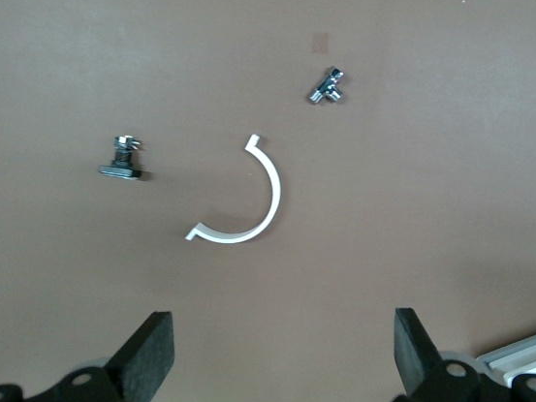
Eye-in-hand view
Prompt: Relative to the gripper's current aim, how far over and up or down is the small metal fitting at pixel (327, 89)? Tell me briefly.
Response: About 3.6 cm right and 15.5 cm up.

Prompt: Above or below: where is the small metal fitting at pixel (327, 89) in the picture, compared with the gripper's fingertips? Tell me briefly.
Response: In the picture, the small metal fitting at pixel (327, 89) is above the gripper's fingertips.

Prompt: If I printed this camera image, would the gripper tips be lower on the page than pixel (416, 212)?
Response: Yes.

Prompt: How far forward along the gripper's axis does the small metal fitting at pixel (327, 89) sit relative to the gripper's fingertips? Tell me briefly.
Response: 40.1 cm ahead.

